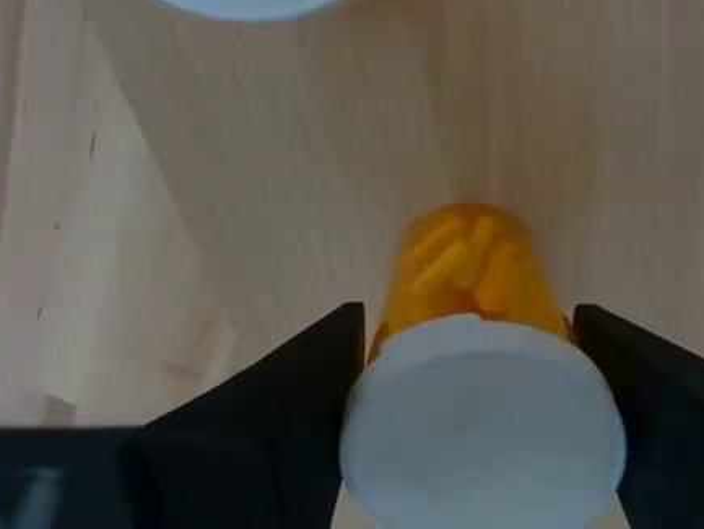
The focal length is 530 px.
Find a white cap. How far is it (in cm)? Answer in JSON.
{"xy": [397, 342], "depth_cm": 8.0}
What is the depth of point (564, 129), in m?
0.126
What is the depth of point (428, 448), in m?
0.078
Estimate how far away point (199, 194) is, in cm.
13.6
